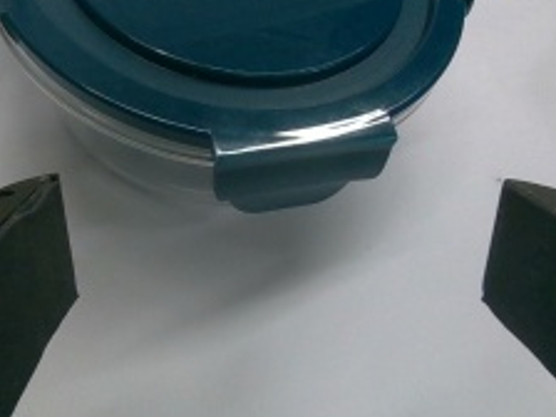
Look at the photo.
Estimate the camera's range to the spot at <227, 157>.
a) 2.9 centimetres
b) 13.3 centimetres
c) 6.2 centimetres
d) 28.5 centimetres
b)
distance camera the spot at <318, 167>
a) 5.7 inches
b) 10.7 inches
a)
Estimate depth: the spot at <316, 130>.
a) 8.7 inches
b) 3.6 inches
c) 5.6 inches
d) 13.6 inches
c)
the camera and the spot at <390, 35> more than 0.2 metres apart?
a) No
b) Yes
a)
